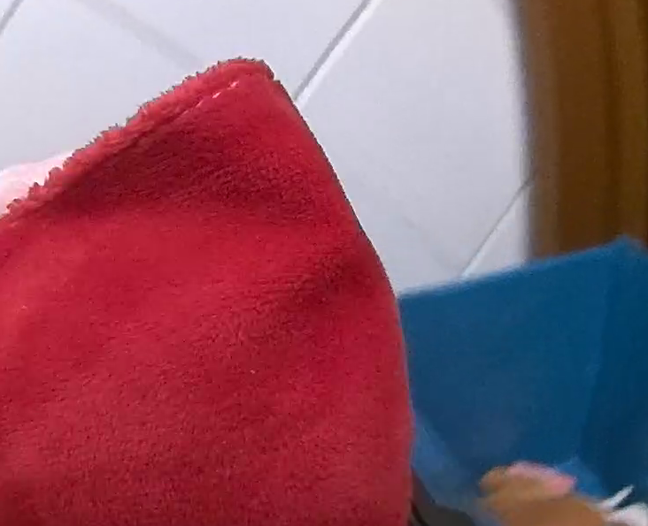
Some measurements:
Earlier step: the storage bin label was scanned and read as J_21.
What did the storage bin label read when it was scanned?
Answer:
It read J_21.
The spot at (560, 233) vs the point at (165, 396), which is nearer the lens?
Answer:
the point at (165, 396)
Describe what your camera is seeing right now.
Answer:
A piece of fuzzy red fabric fills much of the view, with a blue container holding some blurry items, pale tiles and a brown wooden-looking surface behind it.
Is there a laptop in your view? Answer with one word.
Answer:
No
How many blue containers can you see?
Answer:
There is one blue container.
